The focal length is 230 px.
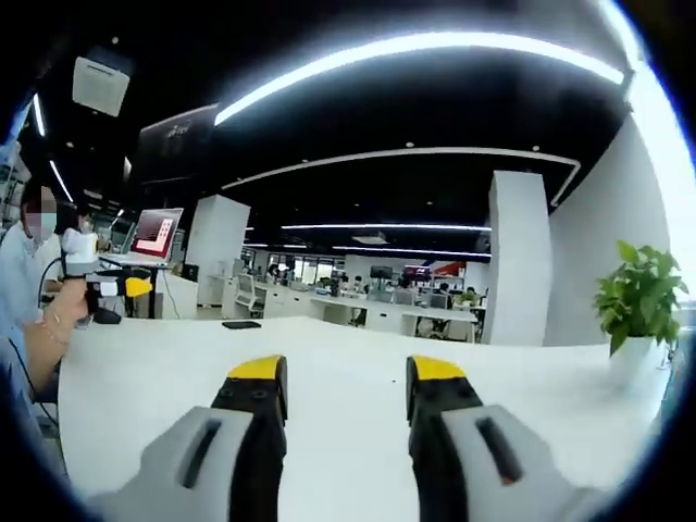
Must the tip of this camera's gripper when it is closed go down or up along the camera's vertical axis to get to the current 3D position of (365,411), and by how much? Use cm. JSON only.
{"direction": "down", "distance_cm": 20.5}

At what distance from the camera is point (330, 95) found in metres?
1.72

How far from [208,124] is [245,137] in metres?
2.17

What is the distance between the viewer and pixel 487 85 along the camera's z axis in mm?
1160

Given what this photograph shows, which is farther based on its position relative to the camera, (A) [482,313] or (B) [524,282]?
(A) [482,313]

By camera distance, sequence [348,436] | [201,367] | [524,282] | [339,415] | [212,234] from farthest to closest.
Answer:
[212,234] → [524,282] → [201,367] → [339,415] → [348,436]

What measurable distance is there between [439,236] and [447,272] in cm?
70.8

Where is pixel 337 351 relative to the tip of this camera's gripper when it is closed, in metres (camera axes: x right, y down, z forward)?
(-0.039, 0.233, 0.559)

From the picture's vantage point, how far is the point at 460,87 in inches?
51.19

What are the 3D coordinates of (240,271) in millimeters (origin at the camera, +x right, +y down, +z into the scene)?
(-1801, 190, 3662)

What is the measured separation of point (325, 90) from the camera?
1.67m

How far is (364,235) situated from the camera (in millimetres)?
4462

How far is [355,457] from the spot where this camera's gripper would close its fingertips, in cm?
20.5

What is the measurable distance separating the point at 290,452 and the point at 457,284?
175.27 inches

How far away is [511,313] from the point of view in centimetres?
189.4

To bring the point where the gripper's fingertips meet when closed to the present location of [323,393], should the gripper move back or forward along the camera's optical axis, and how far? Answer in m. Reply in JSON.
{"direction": "forward", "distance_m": 0.263}

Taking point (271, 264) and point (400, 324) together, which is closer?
point (400, 324)

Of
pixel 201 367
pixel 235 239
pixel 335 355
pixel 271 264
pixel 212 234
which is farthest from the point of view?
pixel 271 264

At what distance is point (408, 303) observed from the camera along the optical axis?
3858 millimetres

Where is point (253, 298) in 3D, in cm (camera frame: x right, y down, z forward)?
(-137.3, 57.0, 321.5)

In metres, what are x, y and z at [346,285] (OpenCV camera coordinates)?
(0.001, 0.486, 4.434)

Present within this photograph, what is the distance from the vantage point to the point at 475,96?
4.349ft

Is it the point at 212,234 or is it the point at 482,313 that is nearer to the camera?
the point at 482,313

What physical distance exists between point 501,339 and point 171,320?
2.65 m

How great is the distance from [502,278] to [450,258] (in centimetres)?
221.8

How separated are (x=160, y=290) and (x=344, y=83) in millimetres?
2489

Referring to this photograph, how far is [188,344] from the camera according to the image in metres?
0.47
